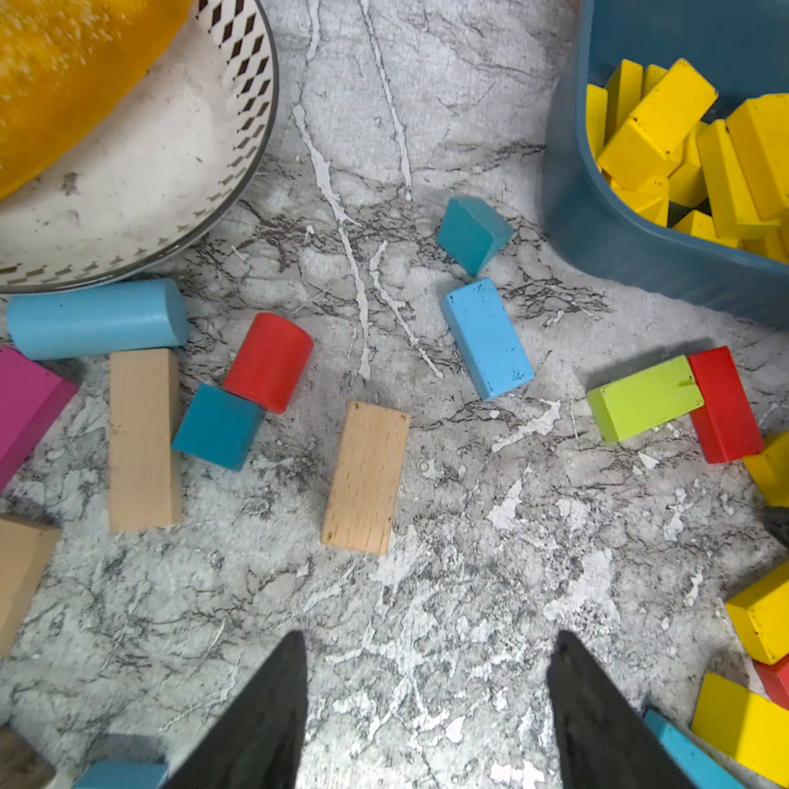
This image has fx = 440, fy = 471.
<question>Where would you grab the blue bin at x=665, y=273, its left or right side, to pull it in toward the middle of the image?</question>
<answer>Left.</answer>
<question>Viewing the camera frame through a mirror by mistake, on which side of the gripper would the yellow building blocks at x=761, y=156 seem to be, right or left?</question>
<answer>Left.</answer>
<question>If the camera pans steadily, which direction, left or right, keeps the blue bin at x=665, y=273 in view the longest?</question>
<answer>Right.</answer>
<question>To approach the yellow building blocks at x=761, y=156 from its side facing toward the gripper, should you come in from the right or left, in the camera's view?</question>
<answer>Left.</answer>
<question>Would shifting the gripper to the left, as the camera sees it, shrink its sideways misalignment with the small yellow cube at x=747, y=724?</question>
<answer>No.</answer>
